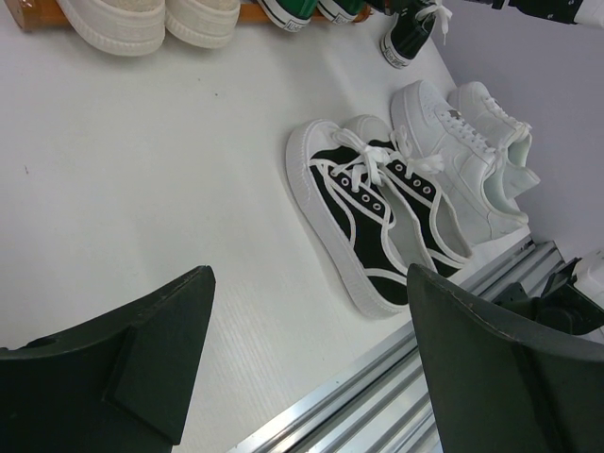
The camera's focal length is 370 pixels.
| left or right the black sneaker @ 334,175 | Right |
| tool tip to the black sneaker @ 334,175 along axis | 0.226 meters |
